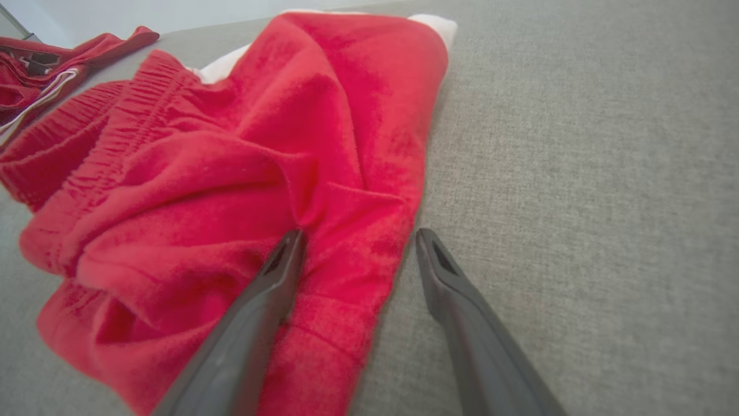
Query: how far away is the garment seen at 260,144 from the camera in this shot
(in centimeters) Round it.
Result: approx. 9 centimeters
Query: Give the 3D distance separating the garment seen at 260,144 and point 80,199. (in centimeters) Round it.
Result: approx. 6 centimeters
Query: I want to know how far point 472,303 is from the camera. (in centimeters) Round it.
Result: approx. 7 centimeters
